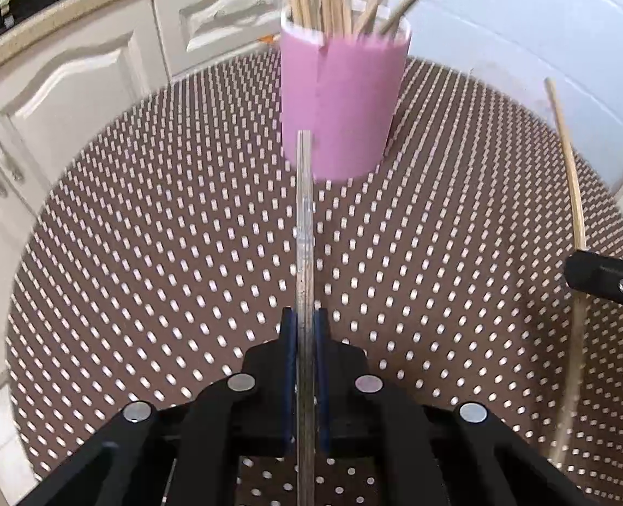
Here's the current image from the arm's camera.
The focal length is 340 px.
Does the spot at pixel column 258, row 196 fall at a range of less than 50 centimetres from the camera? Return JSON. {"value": true}
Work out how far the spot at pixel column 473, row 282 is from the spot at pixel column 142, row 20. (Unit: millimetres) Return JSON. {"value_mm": 656}
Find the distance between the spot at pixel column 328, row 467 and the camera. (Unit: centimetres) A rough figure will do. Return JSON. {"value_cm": 14}
